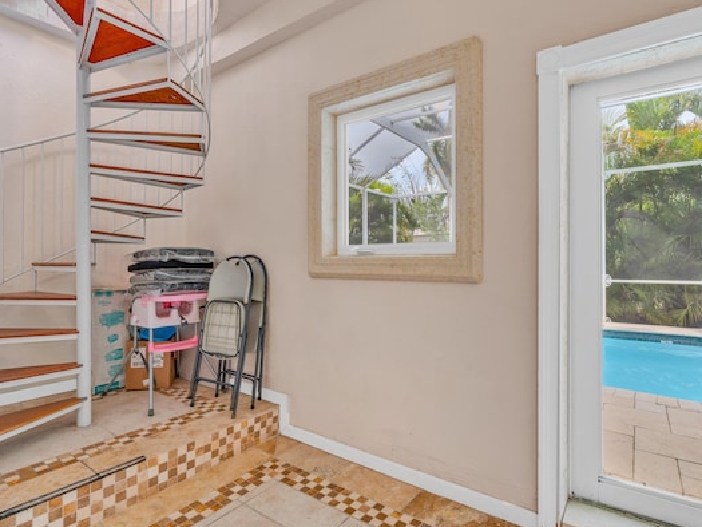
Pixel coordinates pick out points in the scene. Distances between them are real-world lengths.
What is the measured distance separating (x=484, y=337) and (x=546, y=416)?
0.41 m

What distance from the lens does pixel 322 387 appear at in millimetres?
2457

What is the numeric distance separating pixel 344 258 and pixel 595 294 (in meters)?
1.31

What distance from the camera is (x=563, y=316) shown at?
65.3 inches

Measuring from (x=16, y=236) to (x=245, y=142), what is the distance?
69.0 inches

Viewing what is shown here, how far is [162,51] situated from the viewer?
2.10m

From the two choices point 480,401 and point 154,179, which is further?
point 154,179

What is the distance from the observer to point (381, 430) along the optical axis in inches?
85.6

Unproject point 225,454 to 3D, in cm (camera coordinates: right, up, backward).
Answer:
(-73, -111, -232)

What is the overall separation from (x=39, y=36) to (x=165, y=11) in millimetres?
973

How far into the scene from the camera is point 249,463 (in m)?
2.30

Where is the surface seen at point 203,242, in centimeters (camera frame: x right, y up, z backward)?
(-123, 18, -336)

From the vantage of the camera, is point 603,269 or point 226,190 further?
point 226,190

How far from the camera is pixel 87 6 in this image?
188cm

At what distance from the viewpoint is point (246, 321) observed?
2.58 m

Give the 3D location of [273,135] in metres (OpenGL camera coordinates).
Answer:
(-0.54, 0.89, -2.75)

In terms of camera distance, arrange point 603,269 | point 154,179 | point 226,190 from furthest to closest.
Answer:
point 226,190
point 154,179
point 603,269

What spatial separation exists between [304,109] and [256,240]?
980 mm

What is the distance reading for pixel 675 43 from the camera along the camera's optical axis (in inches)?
54.2

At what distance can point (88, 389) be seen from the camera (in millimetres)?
2363

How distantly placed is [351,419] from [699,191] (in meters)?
2.02

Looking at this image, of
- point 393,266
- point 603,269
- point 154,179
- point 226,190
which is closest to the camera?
point 603,269

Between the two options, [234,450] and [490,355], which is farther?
[234,450]
